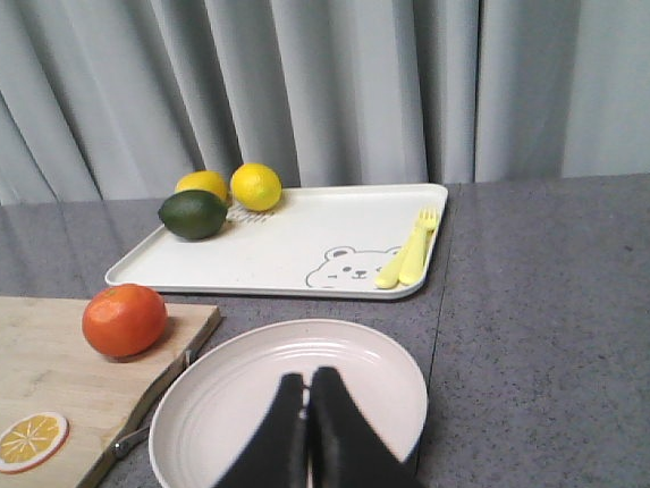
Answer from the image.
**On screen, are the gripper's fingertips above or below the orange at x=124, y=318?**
In the camera image, the gripper's fingertips are below the orange at x=124, y=318.

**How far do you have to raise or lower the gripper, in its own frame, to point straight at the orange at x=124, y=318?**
Move the gripper 14.3cm down.

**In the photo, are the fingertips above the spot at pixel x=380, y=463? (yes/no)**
Yes.

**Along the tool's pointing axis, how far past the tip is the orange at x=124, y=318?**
33.0cm along the approach axis.

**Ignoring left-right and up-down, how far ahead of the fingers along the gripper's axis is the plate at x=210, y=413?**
Around 26.5cm to go.

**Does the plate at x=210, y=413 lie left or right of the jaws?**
Left, judging by the image.

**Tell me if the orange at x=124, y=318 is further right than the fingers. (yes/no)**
no

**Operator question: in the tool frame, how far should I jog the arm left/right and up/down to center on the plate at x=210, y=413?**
The gripper should go 7.9cm left and 19.3cm down.

